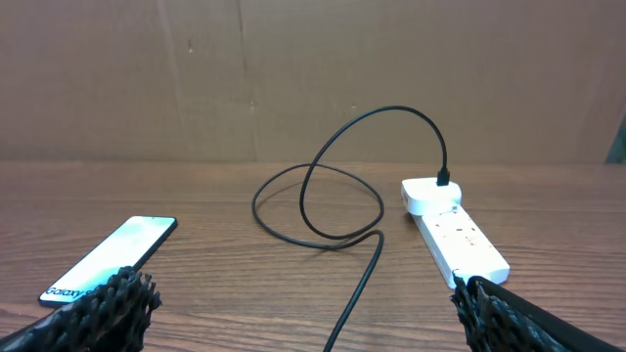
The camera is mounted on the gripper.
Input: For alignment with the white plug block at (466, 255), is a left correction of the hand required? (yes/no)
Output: no
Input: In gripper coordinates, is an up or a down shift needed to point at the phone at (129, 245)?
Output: Go down.
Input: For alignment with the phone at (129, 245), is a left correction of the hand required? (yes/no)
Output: yes
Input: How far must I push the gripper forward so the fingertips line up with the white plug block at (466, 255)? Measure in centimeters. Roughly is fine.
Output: 20 cm ahead.
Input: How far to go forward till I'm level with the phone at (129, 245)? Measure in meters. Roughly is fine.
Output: Looks like 0.25 m.
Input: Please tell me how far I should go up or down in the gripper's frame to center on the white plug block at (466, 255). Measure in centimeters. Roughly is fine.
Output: Shift 15 cm down.
